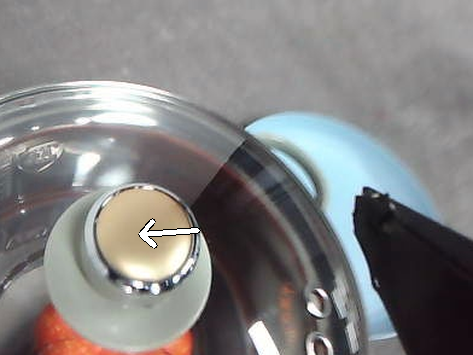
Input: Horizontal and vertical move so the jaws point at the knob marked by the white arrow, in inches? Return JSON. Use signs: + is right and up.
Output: {"right_in": -0.6, "up_in": -2.1}
